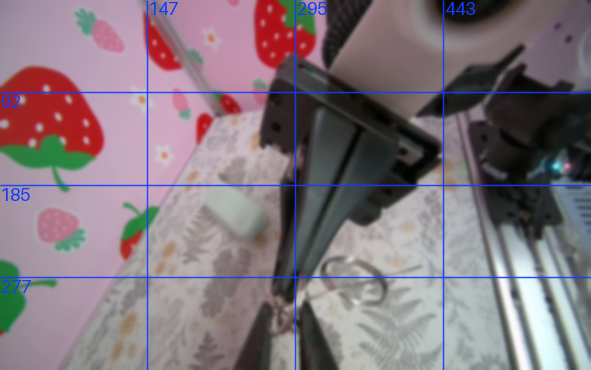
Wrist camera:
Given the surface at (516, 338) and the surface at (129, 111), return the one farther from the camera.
the surface at (129, 111)

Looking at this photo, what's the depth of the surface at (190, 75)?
70.2 centimetres

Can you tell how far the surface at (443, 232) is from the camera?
32.0 centimetres

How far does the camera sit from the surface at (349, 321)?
29.9 centimetres

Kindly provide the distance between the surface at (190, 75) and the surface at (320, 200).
79.8 centimetres

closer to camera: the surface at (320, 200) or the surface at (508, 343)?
the surface at (320, 200)

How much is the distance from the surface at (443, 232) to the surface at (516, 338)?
13.1 centimetres

